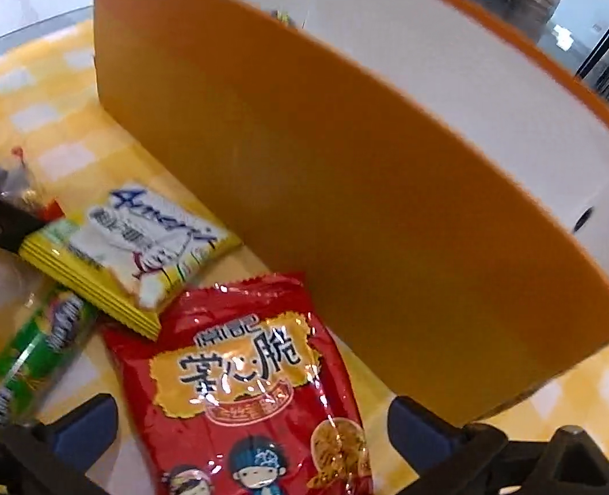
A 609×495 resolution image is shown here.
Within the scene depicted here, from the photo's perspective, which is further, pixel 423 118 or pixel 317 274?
pixel 317 274

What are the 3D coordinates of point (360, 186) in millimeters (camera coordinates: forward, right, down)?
(148, 20, -21)

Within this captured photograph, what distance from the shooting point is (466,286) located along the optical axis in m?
0.14

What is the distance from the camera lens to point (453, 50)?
11.46 inches

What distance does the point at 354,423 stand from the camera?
0.480ft

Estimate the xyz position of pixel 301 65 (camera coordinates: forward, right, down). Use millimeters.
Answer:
(138, 0, -62)

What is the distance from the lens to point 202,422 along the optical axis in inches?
5.32

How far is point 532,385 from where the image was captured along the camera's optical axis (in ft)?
0.43

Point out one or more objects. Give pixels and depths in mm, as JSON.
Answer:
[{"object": "yellow packet", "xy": [140, 254], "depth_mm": 166}, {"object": "red packet", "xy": [254, 380], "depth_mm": 148}, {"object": "big orange box", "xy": [376, 209], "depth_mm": 148}]

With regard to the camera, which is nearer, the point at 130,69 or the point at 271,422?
the point at 271,422

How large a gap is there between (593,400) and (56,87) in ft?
1.40

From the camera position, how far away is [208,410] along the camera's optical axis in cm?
13.8

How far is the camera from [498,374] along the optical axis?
0.462 feet

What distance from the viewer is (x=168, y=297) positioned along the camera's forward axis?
0.519 ft

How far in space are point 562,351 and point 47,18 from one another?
159.1 centimetres

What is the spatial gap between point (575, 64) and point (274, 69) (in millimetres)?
3686

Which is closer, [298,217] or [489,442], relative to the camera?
[489,442]

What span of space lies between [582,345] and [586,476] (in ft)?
0.18
